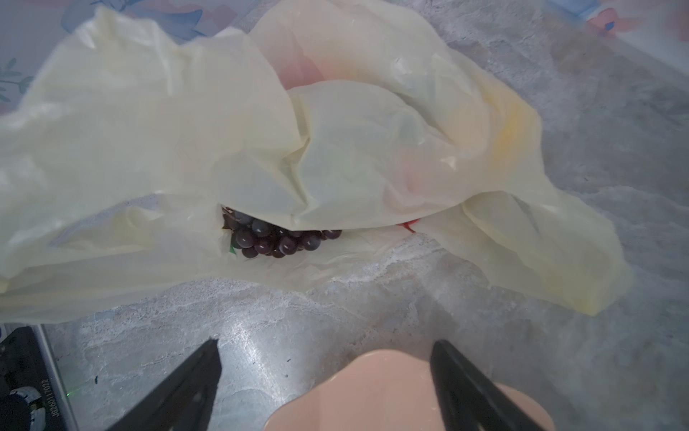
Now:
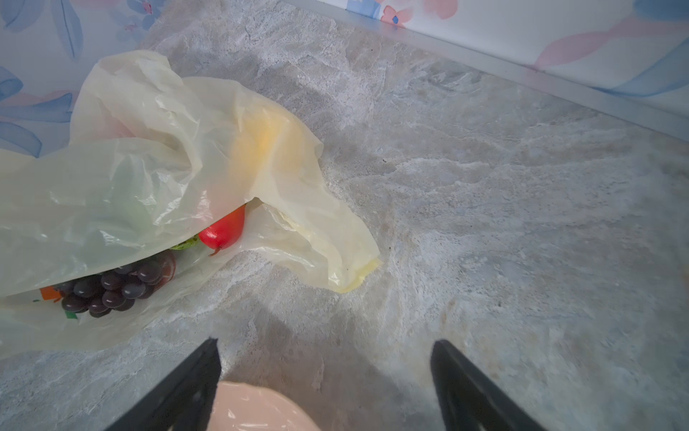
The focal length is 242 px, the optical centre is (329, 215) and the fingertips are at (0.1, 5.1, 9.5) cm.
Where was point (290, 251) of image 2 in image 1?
[471, 245]
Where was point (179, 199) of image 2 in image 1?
[451, 174]
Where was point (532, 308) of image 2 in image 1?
out of view
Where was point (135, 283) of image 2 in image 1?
[316, 236]
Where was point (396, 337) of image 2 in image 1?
[578, 360]
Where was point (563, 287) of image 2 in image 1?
out of view
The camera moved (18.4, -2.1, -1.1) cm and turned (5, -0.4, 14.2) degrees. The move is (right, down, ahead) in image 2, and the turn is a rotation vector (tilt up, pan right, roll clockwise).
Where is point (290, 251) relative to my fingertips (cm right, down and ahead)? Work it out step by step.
In image 1: (471, 245)
Lens distortion: small
Without the rotation = (471, 245) rotated by (-5, 0.4, -14.2) degrees = (480, 230)
Disparity in x = 480 - 290 = 190 px
Pixels from centre = 480 - 329 = 151 px
Depth = (focal length * move right - pixels from centre * move ahead) / disparity = (242 * 18.4 - 151 * (-1.1)) / 190 = (4452.8 - (-166.1)) / 190 = 4618.9 / 190 = 24.3 cm
Right of the camera ≈ -3.9 cm
Down from the camera ≈ 3.4 cm
Offset = (right, down, depth) - fingertips = (-3.9, 3.4, 24.3) - (0.1, 5.1, 9.5) = (-4.0, -1.7, 14.8) cm
Is that point where the fingertips would close? no
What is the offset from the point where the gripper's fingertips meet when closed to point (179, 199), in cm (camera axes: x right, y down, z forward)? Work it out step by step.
In image 1: (451, 174)
Lens distortion: small
Without the rotation = (451, 174) rotated by (-5, 0.4, -14.2) degrees = (440, 167)
Disparity in x = 440 - 179 = 261 px
Pixels from centre = 440 - 329 = 111 px
Depth = (focal length * move right - pixels from centre * move ahead) / disparity = (242 * 18.4 - 111 * (-1.1)) / 261 = (4452.8 - (-122.1)) / 261 = 4574.9 / 261 = 17.5 cm
Right of the camera = (x - centre x) * depth / focal length = (179 - 329) * 17.5 / 242 = -10.8 cm
Down from the camera = (y - centre y) * depth / focal length = (199 - 215) * 17.5 / 242 = -1.2 cm
Offset = (right, down, depth) - fingertips = (-10.8, -1.2, 17.5) - (0.1, 5.1, 9.5) = (-10.9, -6.3, 8.0) cm
Is that point where the fingertips would close? no
